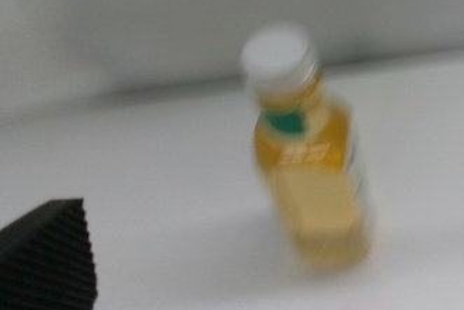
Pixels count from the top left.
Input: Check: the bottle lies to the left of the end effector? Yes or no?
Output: yes
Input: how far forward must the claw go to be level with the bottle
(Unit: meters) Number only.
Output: 0.216
